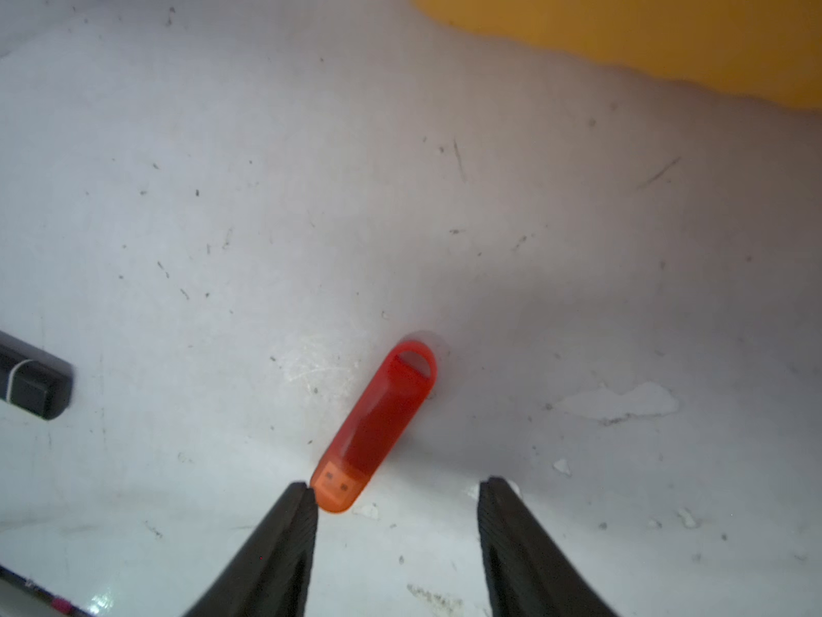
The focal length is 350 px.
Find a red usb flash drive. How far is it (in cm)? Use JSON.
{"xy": [376, 421], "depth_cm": 11.1}
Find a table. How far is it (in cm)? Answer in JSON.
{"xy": [226, 160], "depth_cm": 11.5}
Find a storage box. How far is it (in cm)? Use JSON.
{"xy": [708, 49], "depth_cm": 8.9}
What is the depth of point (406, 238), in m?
0.110
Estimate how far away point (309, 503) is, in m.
0.101
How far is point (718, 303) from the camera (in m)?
0.098
